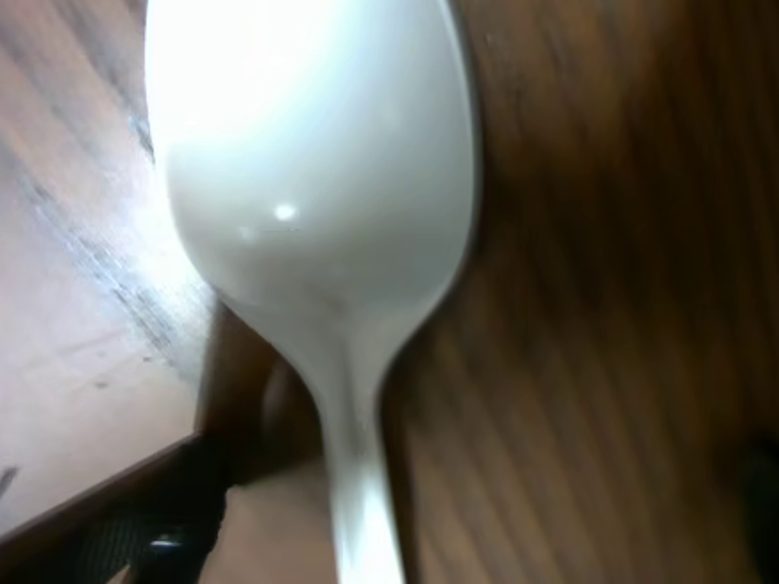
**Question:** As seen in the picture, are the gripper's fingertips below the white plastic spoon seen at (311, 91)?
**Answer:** Yes.

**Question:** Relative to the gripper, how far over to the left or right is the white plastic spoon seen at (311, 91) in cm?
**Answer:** Left 1.8 cm.

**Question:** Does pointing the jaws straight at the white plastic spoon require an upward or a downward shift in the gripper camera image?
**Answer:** Up.

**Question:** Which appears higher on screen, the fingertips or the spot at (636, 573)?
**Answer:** The fingertips.

